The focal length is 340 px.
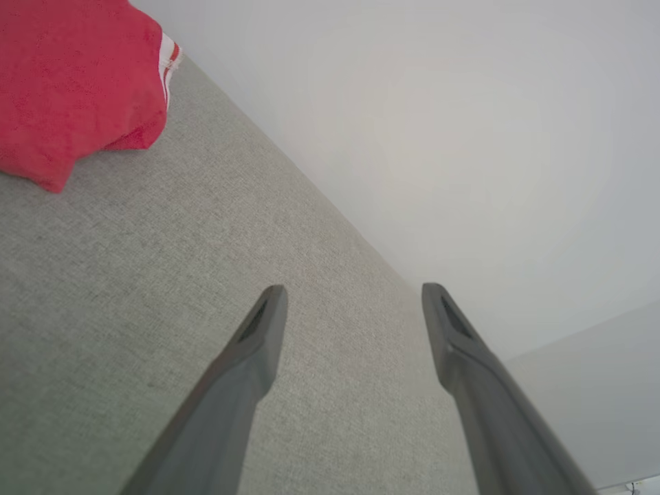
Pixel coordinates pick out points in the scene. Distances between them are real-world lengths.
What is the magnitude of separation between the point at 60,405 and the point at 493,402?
15.9 cm

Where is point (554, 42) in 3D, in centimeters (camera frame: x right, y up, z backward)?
(26.2, 24.1, -36.0)

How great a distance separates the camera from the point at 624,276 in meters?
0.537

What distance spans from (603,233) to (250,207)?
0.549 m

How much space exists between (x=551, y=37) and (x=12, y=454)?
1.777 feet

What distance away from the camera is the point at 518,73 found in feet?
1.268

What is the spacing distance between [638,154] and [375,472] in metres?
0.522

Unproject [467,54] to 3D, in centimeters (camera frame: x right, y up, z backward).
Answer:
(16.4, 23.3, -38.4)

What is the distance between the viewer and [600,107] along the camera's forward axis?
393 mm

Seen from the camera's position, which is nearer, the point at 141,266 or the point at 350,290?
the point at 141,266

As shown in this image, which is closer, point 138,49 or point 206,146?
point 138,49

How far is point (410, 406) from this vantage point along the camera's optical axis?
0.270 meters

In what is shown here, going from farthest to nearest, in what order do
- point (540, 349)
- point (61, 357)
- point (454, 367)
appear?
point (540, 349), point (61, 357), point (454, 367)

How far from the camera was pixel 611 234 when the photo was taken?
497mm

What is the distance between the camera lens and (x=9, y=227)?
0.158 metres

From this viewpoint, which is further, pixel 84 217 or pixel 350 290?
pixel 350 290

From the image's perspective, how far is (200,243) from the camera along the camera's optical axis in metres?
0.221

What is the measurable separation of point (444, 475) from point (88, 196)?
0.999 feet

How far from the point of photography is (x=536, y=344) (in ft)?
2.168

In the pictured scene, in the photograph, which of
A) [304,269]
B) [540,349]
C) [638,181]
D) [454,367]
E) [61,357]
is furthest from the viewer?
[540,349]

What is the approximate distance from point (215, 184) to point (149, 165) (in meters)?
0.046

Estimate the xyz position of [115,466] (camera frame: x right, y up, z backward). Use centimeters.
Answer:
(-8.5, -8.7, -13.9)

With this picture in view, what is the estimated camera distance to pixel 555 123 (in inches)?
16.30
